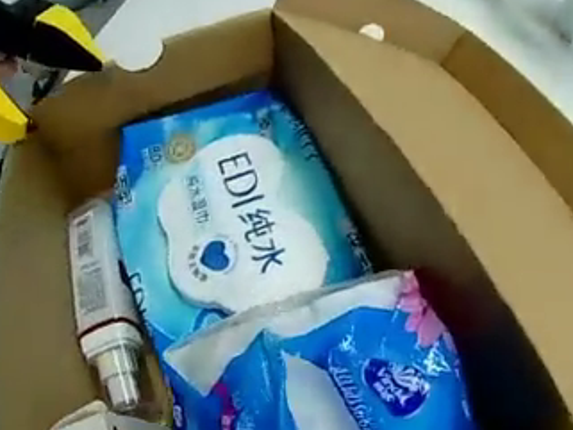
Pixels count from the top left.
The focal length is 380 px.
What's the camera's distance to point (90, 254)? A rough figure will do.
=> 18 centimetres
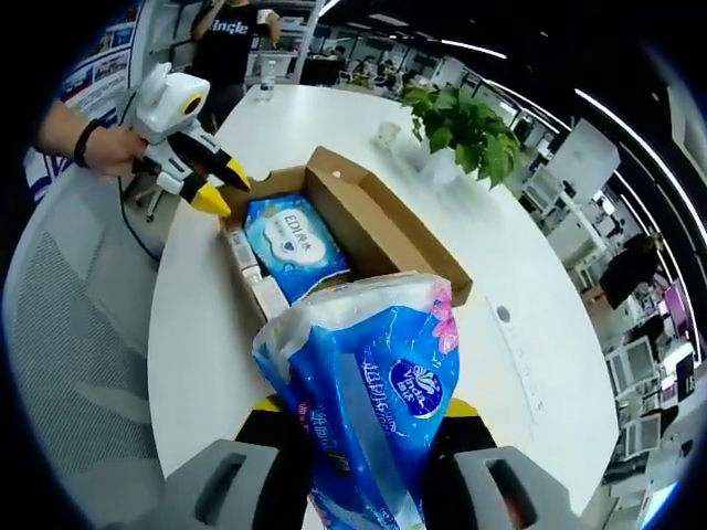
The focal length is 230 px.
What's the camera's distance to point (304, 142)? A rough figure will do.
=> 55 centimetres
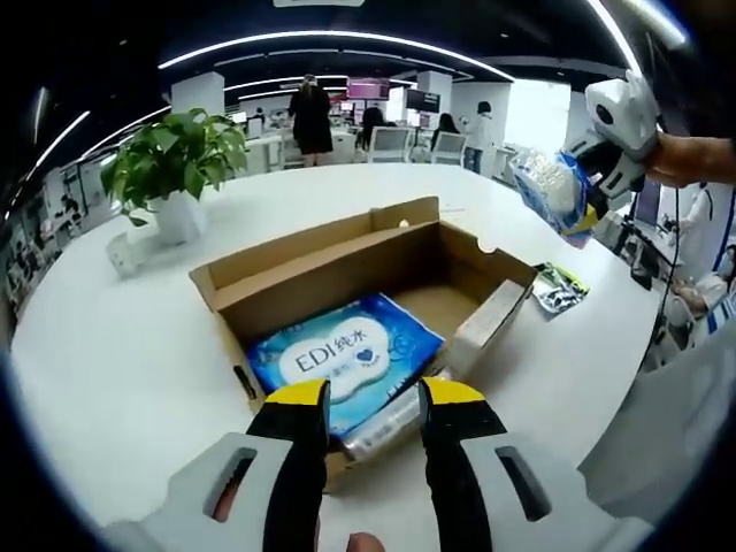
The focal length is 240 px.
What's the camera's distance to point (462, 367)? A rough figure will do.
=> 20 centimetres
